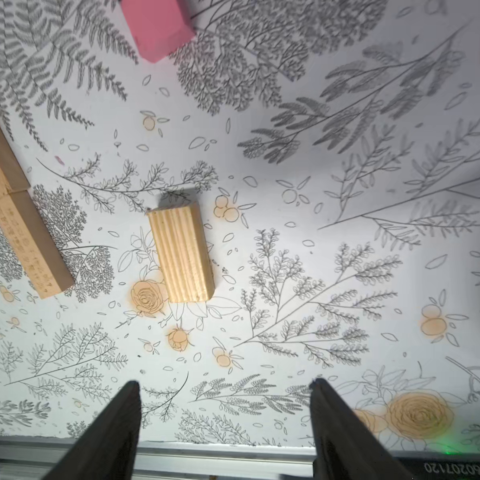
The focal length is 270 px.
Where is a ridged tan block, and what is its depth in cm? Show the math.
Pixel: (182, 253)
Edges: (172, 208), (192, 302)
Apparent size = sqrt((192 - 172)^2 + (302 - 208)^2) = 96 px
Physical size: about 6.3 cm
Depth = focal length * physical size / apparent size = 270 * 6.3 / 96 = 17.7 cm
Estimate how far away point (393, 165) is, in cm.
14.1
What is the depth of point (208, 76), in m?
0.150
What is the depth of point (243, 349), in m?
0.199
